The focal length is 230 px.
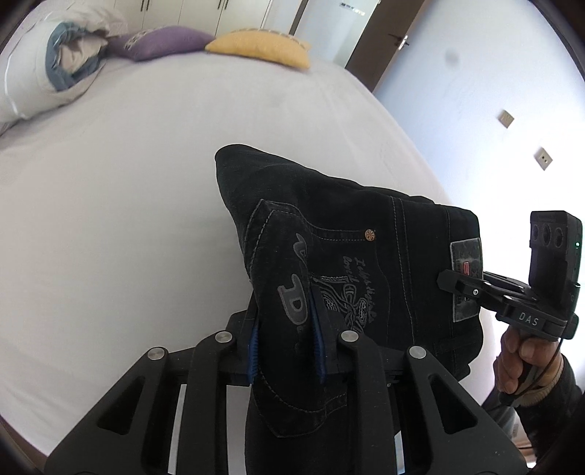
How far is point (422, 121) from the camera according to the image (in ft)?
4.78

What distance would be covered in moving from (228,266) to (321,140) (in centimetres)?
36.5

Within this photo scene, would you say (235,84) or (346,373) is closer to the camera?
(346,373)

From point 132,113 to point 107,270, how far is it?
1.212 feet

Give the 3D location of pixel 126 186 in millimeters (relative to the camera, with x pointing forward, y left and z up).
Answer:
(266, 237, 75)

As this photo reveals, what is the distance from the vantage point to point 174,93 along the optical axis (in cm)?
43.8

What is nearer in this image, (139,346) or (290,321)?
(290,321)

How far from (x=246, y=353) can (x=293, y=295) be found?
1.60 inches

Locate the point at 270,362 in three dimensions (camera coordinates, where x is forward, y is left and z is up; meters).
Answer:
(0.091, 0.008, -0.056)

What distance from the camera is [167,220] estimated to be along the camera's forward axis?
263 millimetres

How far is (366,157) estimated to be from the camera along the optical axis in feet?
1.66

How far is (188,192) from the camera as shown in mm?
296

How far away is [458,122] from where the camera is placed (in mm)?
1132

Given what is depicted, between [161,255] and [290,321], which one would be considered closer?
[290,321]

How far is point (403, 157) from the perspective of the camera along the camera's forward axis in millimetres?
589

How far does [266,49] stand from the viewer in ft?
2.29

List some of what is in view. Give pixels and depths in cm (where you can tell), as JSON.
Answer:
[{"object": "bed", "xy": [127, 219], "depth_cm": 24.3}, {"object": "black pants", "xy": [347, 234]}]

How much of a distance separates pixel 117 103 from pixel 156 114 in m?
0.15
